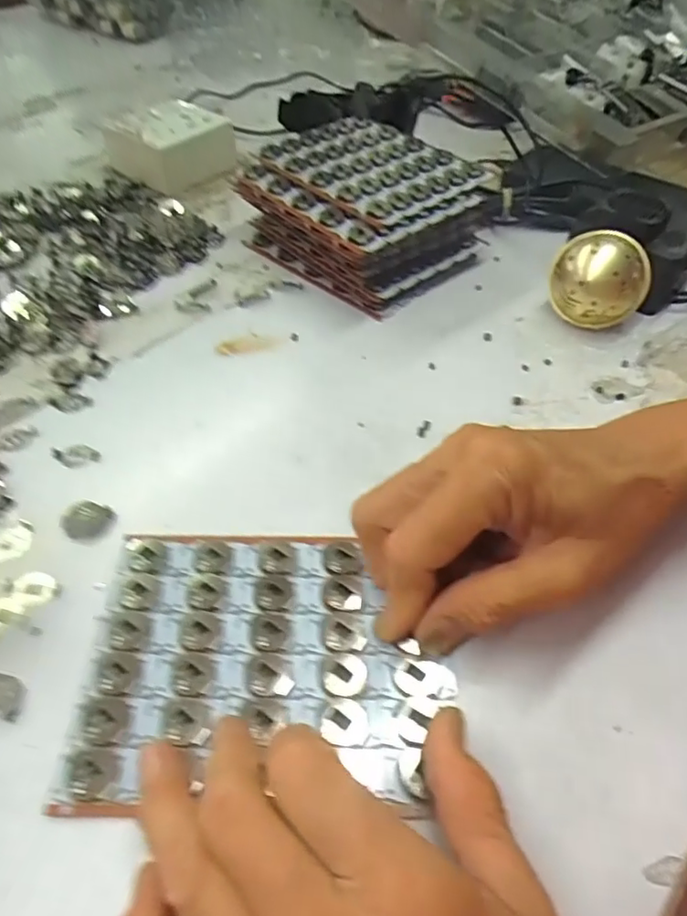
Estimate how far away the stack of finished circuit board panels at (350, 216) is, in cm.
43.7
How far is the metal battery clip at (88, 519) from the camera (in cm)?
28.4
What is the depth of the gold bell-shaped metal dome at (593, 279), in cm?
38.5
